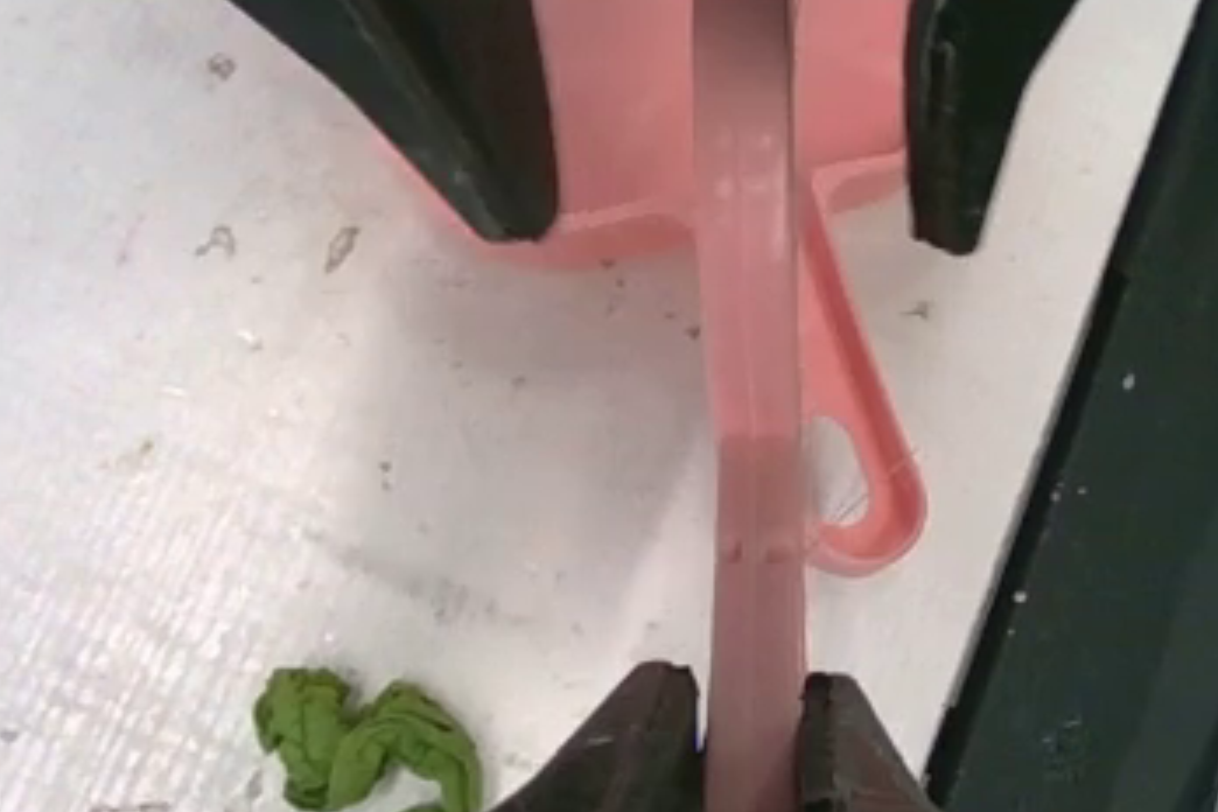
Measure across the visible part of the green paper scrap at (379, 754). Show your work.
True span: about 3.5 cm
Endpoints: (288, 800), (453, 718)
Apparent span = sqrt((453 - 288)^2 + (800 - 718)^2) = 184 px
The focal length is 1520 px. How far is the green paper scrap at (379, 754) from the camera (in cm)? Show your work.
Distance = focal length * true span / apparent span = 1520 * 3.5 / 184 = 28.9 cm
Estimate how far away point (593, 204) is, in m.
0.326
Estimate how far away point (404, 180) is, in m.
0.318
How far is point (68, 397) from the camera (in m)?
0.298
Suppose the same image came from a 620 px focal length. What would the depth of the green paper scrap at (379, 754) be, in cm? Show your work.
Distance = focal length * true span / apparent span = 620 * 3.5 / 184 = 11.8 cm
